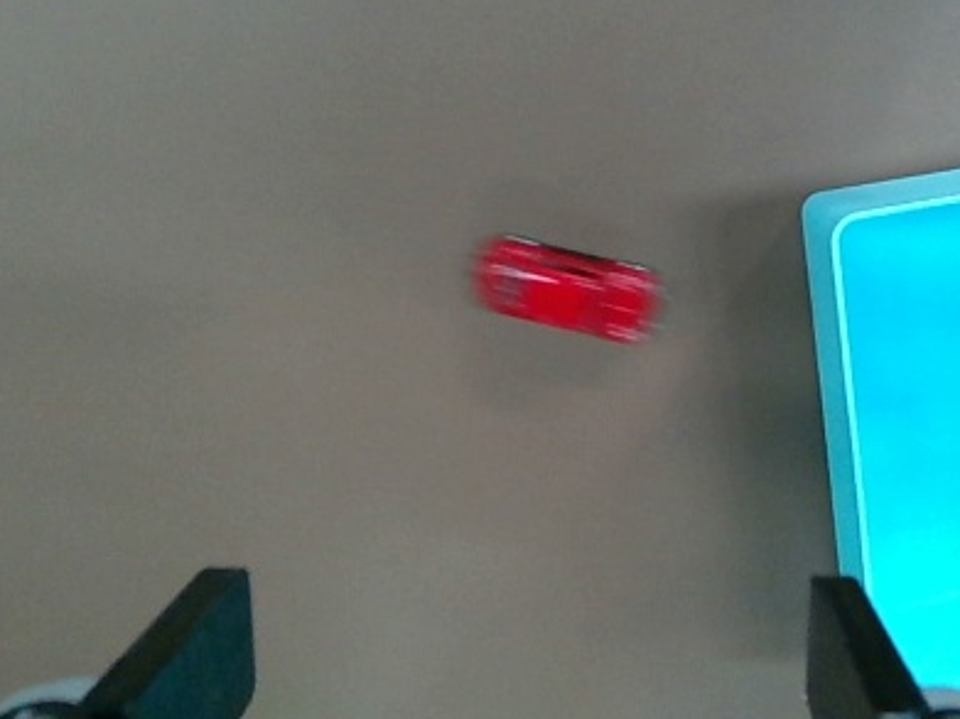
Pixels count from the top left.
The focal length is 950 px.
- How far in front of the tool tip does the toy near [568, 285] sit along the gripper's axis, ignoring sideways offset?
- 403 millimeters forward.
